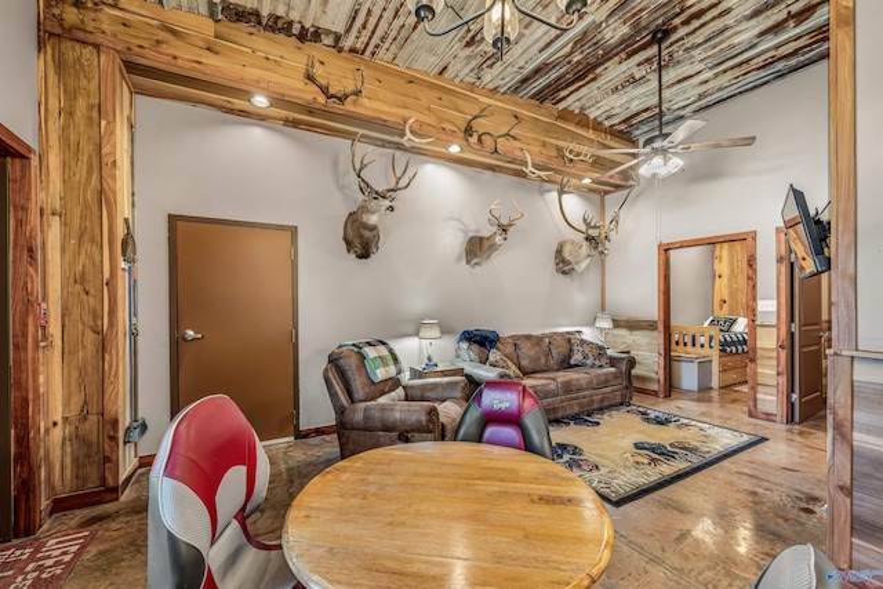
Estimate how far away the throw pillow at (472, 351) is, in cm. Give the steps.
Edges: (455, 350), (488, 355)
True span ≈ 37.7 cm
Span in pixels = √((488 - 455)² + (355 - 350)²) = 33 px
Focal length ≈ 390 px
Distance from the camera = focal length × true span / span in pixels = 390 × 37.7 / 33 = 445.5 cm
